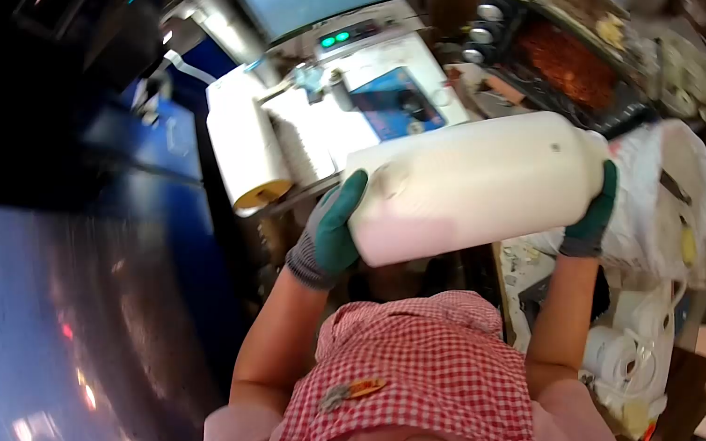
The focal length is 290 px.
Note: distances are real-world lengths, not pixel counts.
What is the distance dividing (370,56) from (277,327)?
894mm

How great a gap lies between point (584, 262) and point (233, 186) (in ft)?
2.40

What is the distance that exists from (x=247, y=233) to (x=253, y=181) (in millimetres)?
1102

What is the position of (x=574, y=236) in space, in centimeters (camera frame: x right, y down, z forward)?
(30.8, 1.8, 31.5)

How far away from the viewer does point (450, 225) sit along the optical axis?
12.09 inches

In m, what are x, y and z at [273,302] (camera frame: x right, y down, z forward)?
(-0.102, 0.102, 0.346)

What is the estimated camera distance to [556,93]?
570mm

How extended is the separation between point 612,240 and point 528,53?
21.03 inches

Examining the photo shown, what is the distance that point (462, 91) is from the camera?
922mm

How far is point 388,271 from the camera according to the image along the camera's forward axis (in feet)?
4.71

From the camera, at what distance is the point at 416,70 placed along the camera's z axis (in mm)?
841

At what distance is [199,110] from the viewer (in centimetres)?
89.3

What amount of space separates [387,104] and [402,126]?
95 millimetres

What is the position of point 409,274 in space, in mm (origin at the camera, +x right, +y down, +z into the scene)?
(282, 272, 1411)

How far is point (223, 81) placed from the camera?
95.5 centimetres

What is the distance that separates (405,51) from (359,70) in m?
0.17

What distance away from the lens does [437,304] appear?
0.51 metres

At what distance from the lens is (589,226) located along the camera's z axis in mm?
298
